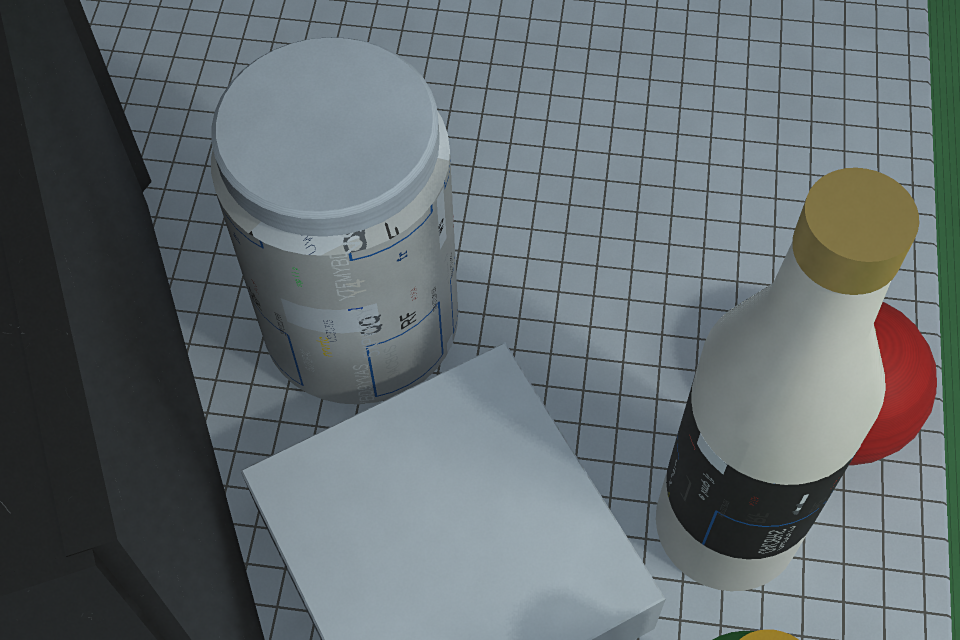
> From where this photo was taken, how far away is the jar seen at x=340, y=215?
Its depth is about 45.0 cm.
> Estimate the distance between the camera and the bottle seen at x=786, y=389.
I'd say 39.7 cm.
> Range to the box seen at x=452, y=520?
Roughly 50.6 cm.
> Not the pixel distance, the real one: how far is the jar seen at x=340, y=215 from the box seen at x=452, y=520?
Somewhere around 13.2 cm.
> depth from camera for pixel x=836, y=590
Close to 53.4 cm.
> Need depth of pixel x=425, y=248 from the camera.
About 49.1 cm from the camera.
